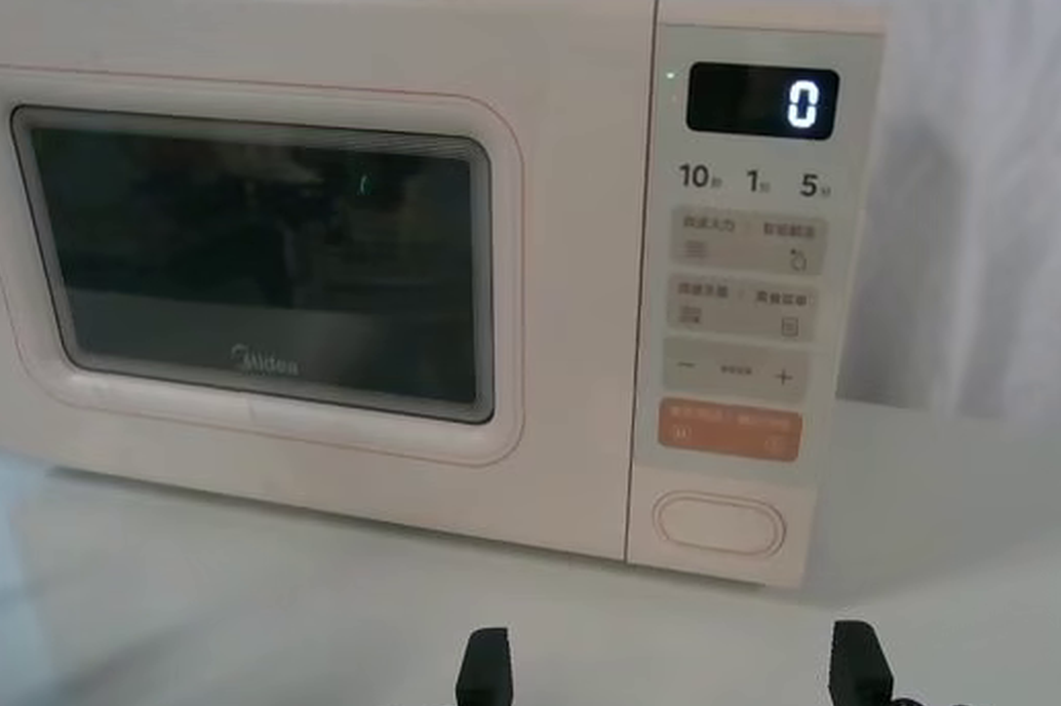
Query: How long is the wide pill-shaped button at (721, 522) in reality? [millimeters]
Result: 58 millimeters
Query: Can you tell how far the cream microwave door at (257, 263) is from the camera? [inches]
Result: 14.1 inches
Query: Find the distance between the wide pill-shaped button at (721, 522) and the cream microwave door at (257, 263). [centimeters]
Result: 23.5 centimeters
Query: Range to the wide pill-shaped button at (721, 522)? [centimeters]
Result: 35.4 centimeters
